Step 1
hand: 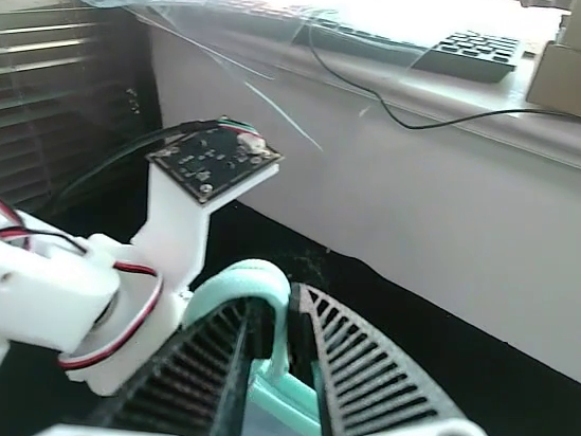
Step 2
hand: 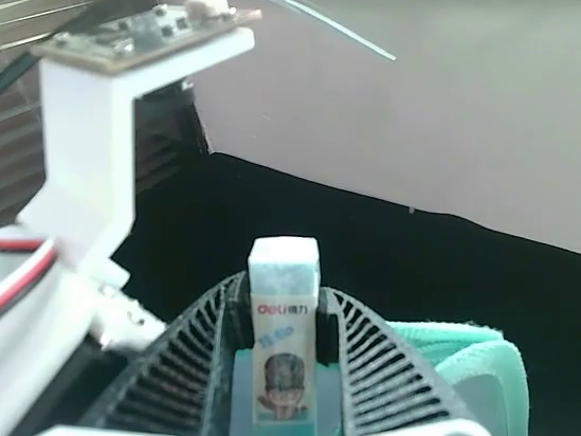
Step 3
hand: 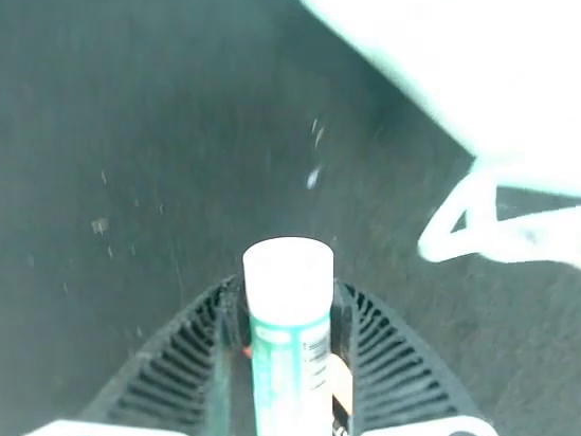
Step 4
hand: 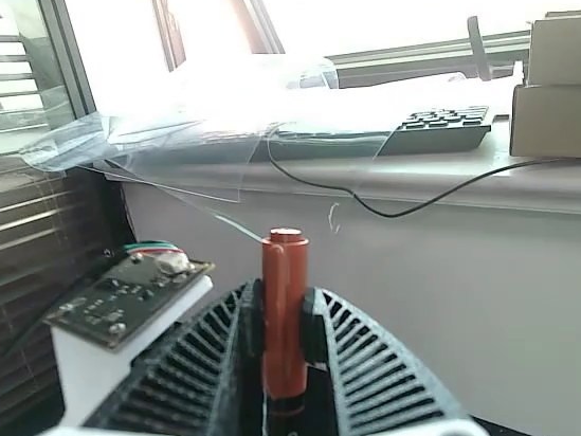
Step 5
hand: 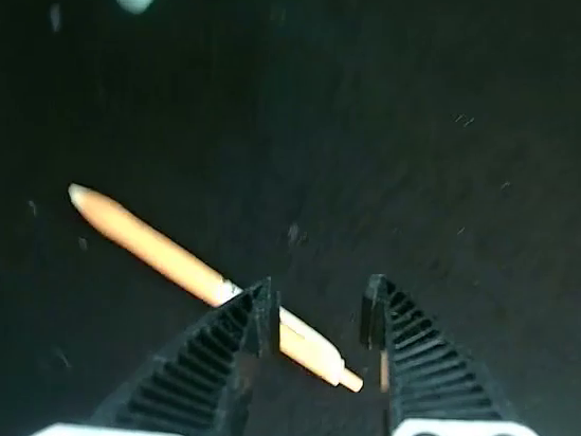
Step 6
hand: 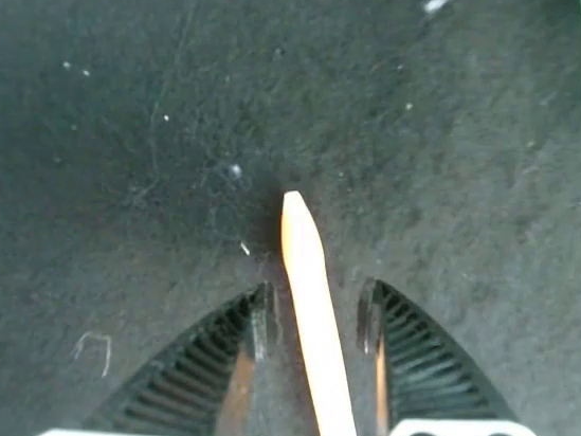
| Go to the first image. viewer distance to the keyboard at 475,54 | 0.423 m. |
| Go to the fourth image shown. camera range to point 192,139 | 0.500 m. |
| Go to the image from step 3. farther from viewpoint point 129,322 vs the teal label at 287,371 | Point 129,322. |
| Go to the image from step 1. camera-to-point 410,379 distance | 0.093 m. |
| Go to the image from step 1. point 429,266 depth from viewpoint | 0.522 m. |
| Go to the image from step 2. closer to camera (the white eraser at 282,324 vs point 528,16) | The white eraser at 282,324. |
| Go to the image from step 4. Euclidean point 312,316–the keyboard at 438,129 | 0.302 m. |
